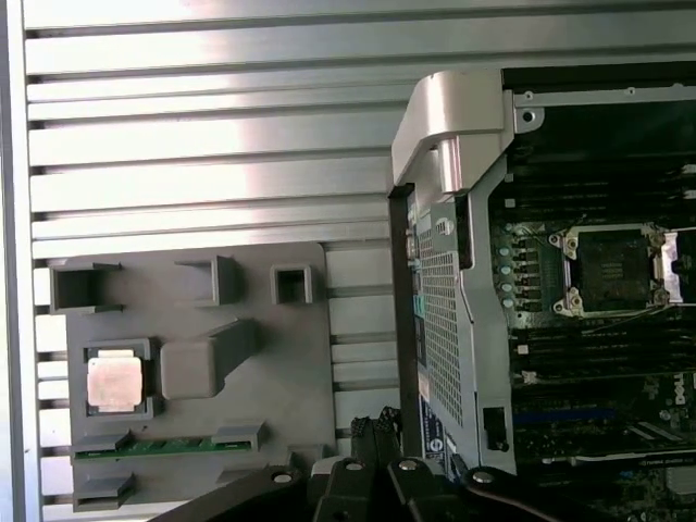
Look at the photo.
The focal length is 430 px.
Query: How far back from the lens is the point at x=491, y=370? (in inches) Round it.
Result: The point at x=491, y=370 sits about 8 inches away.
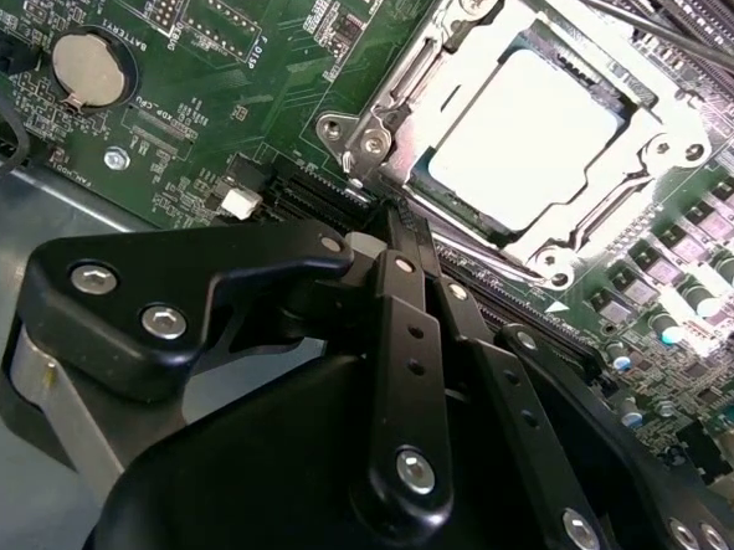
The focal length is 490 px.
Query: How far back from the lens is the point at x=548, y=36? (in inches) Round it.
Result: The point at x=548, y=36 sits about 5 inches away.
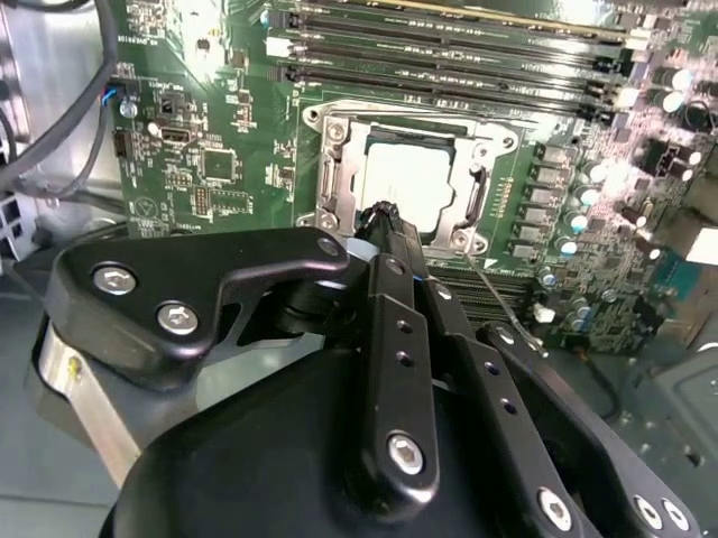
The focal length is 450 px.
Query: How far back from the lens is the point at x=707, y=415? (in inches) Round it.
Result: The point at x=707, y=415 sits about 8 inches away.
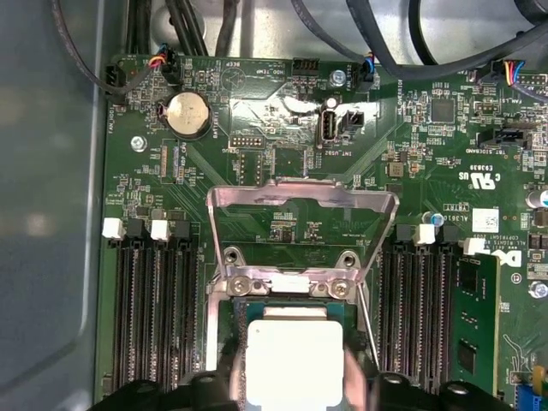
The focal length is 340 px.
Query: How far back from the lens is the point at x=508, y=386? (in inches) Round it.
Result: The point at x=508, y=386 sits about 6 inches away.
